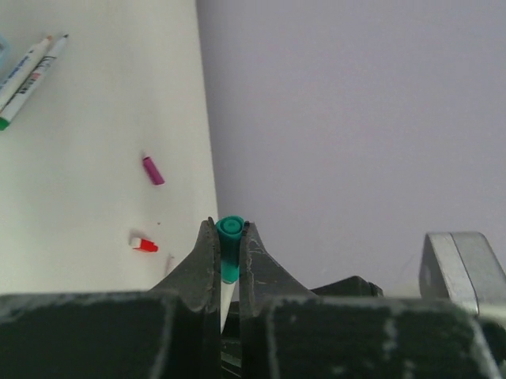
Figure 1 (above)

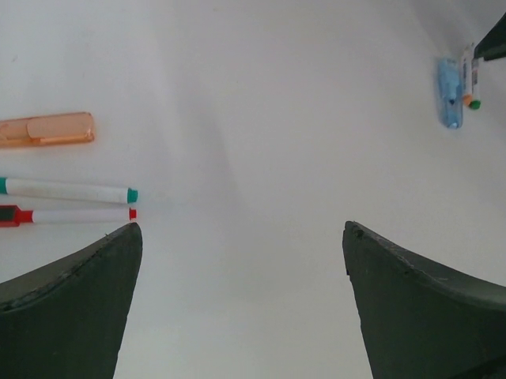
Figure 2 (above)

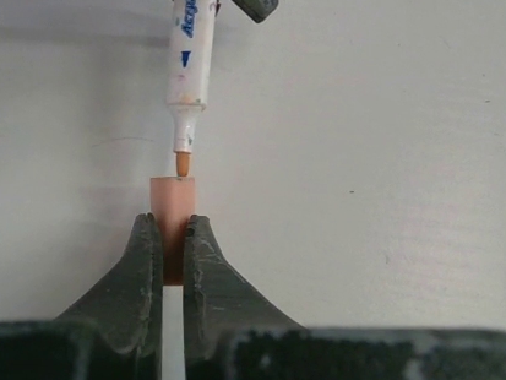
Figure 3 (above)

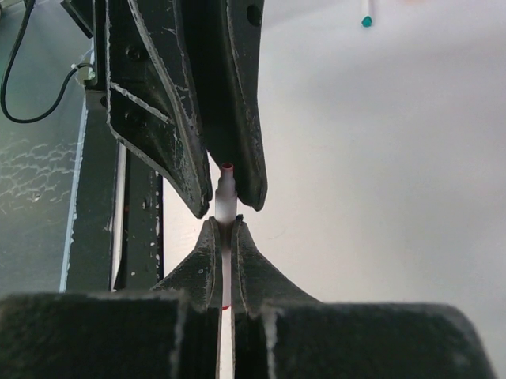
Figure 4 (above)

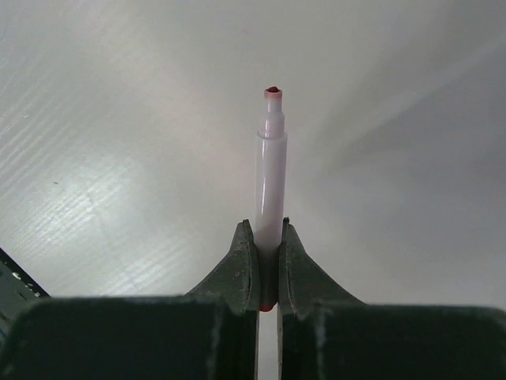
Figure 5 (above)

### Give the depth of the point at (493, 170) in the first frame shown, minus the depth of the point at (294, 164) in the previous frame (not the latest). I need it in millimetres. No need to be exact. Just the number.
128

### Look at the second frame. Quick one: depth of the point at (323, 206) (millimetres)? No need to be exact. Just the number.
306

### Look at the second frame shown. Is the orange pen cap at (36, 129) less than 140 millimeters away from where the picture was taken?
No

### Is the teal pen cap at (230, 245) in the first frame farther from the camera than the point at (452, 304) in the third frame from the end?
No

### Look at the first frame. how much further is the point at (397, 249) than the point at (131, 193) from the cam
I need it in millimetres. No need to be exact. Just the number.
156

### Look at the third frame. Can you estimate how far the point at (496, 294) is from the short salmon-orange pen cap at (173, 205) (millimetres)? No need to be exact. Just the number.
96

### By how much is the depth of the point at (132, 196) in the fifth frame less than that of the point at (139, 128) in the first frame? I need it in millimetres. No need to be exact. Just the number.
226

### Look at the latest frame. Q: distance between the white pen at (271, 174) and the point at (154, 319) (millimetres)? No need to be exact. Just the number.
66

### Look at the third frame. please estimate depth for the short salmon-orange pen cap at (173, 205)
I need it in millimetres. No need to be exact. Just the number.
142

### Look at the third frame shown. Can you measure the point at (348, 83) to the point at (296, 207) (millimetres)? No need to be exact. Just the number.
50

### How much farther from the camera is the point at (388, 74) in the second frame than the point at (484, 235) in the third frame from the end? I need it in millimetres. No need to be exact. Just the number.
247

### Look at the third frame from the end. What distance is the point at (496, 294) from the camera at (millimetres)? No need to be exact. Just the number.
161

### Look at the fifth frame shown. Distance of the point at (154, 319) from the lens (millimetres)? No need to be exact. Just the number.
33

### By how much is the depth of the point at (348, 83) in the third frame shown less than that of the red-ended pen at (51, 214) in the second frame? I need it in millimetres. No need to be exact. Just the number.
56

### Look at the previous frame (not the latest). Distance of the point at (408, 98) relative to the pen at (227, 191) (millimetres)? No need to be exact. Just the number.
337

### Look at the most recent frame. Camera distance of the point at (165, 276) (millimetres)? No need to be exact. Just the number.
223

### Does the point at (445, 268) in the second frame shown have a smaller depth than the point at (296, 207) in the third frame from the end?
Yes

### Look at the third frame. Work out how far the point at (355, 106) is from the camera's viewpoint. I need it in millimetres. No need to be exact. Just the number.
184

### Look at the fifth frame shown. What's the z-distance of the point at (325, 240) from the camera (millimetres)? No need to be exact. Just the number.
183

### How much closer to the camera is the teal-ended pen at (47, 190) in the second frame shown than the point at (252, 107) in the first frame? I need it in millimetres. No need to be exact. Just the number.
413

